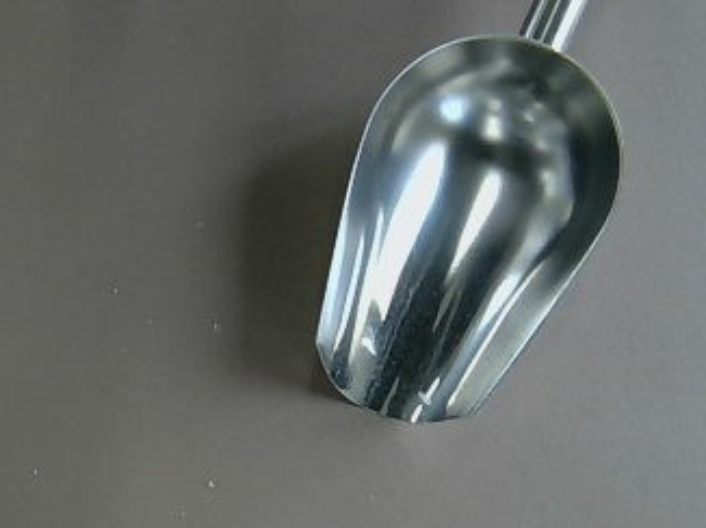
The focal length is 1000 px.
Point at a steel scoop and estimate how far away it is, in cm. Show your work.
Pixel: (486, 165)
Edge pixels: (373, 112), (617, 173)
Size in pixels = √((617 - 373)² + (173 - 112)²) = 252 px
Physical size ≈ 9.4 cm
Depth = focal length · physical size / size in pixels = 1000 · 9.4 / 252 = 37.3 cm
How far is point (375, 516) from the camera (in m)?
0.407
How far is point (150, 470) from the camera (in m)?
0.406
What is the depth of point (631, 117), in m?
0.422
